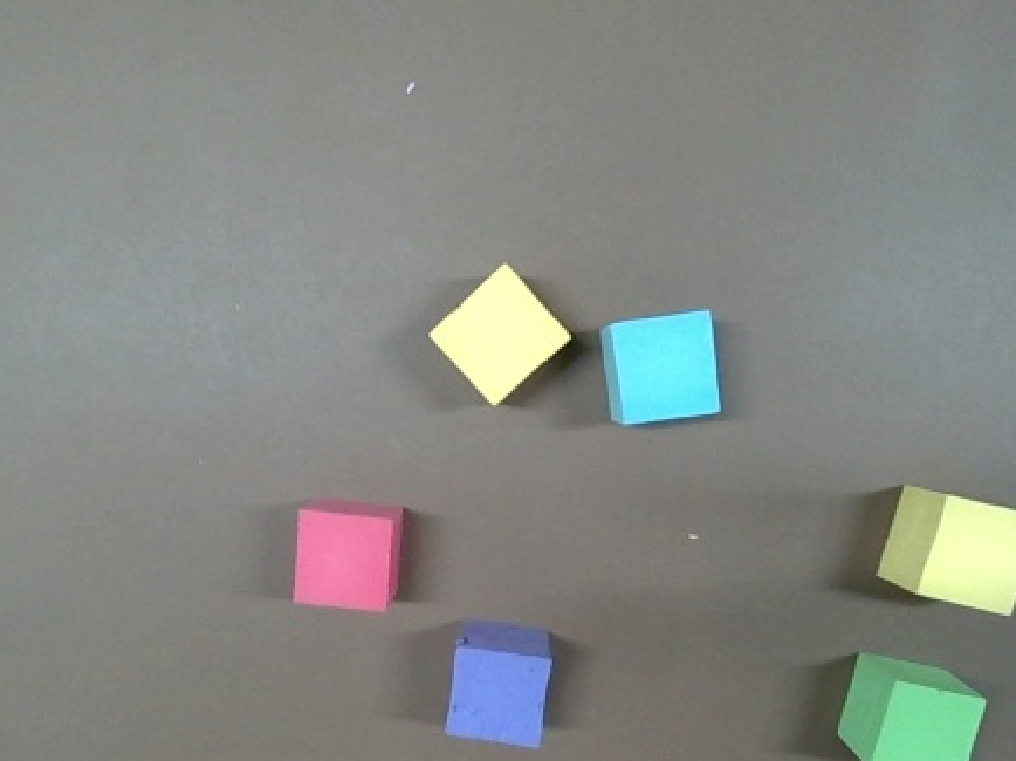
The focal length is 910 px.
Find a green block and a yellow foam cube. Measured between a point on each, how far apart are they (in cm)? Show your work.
Green block: at (909, 722), depth: about 56.1 cm
Yellow foam cube: at (497, 336), depth: about 54.3 cm
Gap across the image: about 34.9 cm
Depth gap = 56.1 - 54.3 = 1.8 cm
Distance = sqrt(gap across the image^2 + depth gap^2) = sqrt(34.9^2 + 1.8^2) = 34.9 cm
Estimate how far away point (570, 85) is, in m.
0.58
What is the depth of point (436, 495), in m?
0.62
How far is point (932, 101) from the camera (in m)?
0.57
